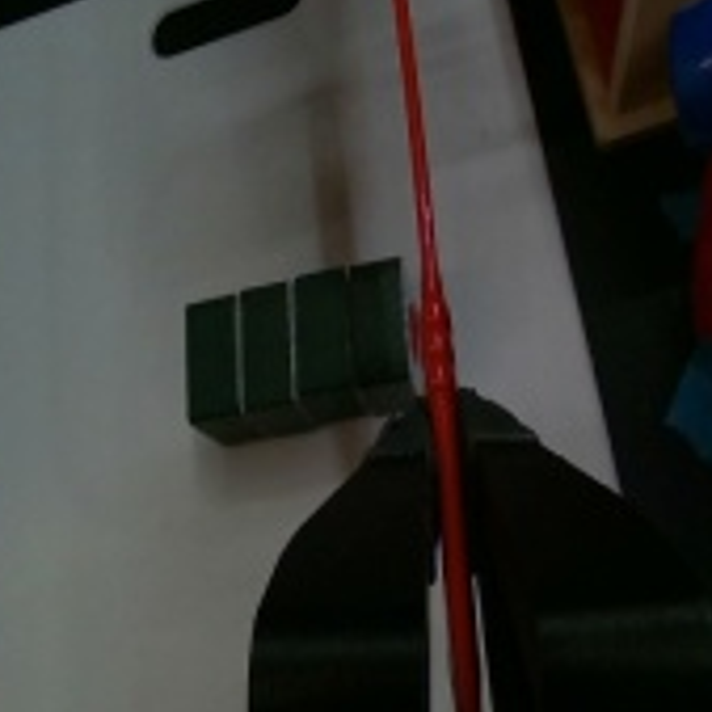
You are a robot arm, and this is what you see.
(1) Estimate how far from the lens point (242, 465) is. (Unit: millimetres) Leave out the unit.
Solution: 259
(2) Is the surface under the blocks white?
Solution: Yes, the surface under the blocks is white.
(3) dist the point at (309, 351) to point (208, 153) (millimetres)? Leave out the unit.
Solution: 101
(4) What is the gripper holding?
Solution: A thin, shiny red object appears to be held between the gripper's jaws.
(5) Estimate the distance from the camera to point (587, 313). (Unit: millimetres) Leave out the unit.
Solution: 244
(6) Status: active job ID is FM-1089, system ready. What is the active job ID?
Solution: The active job ID is FM-1089.
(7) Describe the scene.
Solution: A dark gripper reaches over a white surface, with a thin red object running between its jaws. Four dark green blocks stand in a row just to the left of it. Along the right side is a dark area with some blue, red and wooden items.
(8) What depth does the camera see the point at (309, 351) at (millimetres)? Leave out the unit.
Solution: 230
